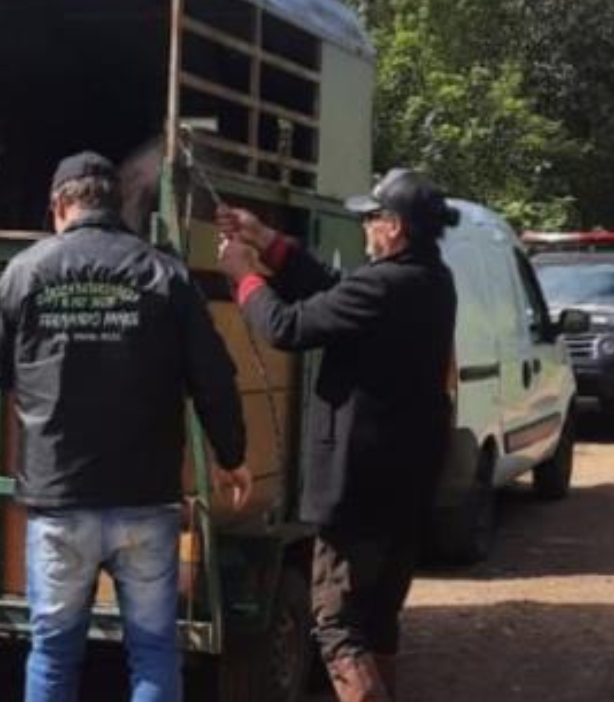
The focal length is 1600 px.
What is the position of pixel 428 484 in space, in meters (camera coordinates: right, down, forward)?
(0.41, 0.45, 5.43)

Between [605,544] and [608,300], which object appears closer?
[605,544]

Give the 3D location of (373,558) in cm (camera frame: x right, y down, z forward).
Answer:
(22, 70, 537)

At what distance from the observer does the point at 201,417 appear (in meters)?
4.75

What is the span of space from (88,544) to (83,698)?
1856 millimetres

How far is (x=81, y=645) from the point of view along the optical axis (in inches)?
186

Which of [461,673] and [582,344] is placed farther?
[582,344]

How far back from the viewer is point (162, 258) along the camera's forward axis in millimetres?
4734

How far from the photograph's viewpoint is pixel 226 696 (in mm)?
5683

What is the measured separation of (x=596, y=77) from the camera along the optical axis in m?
33.7

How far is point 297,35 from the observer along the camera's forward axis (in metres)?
6.94

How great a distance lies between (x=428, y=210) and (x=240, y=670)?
175 centimetres

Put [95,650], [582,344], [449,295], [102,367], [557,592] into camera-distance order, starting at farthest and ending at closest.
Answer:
[582,344], [557,592], [95,650], [449,295], [102,367]

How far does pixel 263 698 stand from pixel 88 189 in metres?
2.00

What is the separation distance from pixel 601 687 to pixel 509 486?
5549 mm

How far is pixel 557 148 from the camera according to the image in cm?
2560

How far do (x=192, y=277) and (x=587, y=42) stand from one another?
29.3 m

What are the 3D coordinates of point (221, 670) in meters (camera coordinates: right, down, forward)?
(-0.30, 1.14, 5.68)

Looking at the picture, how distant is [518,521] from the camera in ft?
36.3

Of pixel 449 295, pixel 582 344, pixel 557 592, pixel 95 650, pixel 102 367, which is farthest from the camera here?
pixel 582 344

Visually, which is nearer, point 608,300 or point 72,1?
point 72,1

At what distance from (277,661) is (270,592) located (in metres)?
0.38

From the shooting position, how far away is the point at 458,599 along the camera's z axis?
8.51 metres
